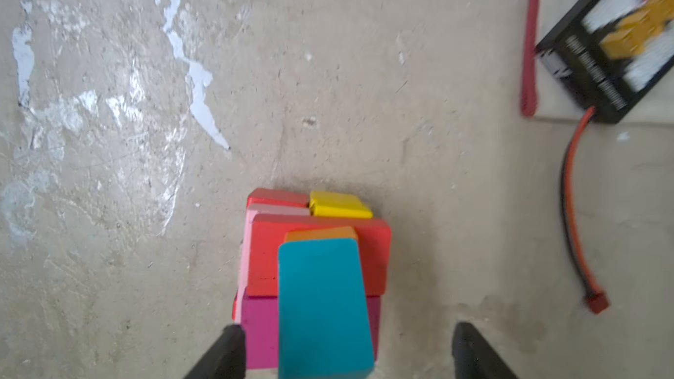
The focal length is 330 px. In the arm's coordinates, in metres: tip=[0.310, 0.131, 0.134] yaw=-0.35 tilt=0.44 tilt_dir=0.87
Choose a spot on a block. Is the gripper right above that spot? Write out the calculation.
Block: at (326, 348)
Where the gripper would land: (337, 322)
Gap right in the image: about -0.003 m
Gap up in the image: about -0.006 m
Image right, in the arm's axes = (cos(yaw), sin(yaw)) = (cos(-0.35), sin(-0.35)) = (0.939, -0.343)
Image up, in the arm's axes = (-sin(yaw), cos(yaw)) = (0.343, 0.939)
Move = gap right * image right + gap up * image up = -0.003 * (0.939, -0.343) + (-0.006) * (0.343, 0.939) = (-0.005, -0.005) m
Target = tip + move = (0.310, 0.131) + (-0.005, -0.005) = (0.305, 0.126) m
Distance to move = sqrt((-0.005)^2 + (-0.005)^2) = 0.007 m
Lined up (within 0.02 m)? 0.007 < 0.02, so yes
